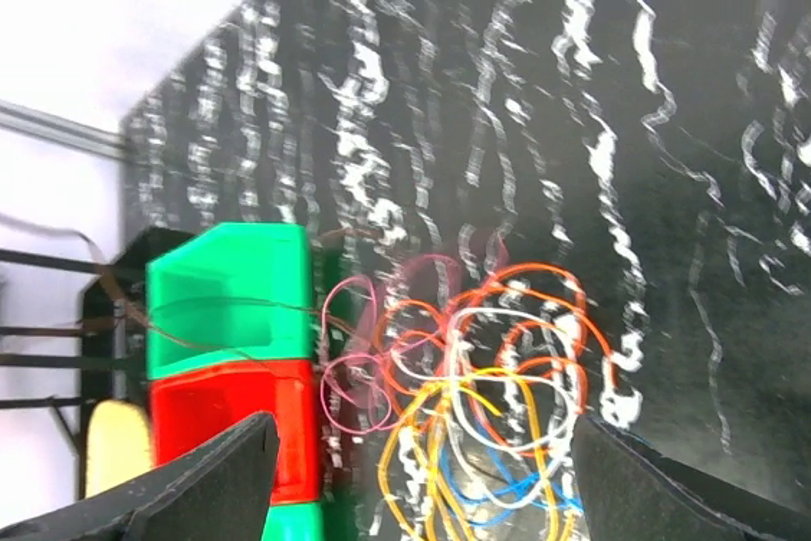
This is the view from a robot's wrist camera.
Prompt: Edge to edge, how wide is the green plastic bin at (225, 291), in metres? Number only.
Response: 0.120

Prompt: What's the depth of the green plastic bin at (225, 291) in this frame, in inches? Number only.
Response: 24.1

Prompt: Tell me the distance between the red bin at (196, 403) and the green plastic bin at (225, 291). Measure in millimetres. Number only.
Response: 126

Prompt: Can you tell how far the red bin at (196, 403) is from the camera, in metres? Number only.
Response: 0.574

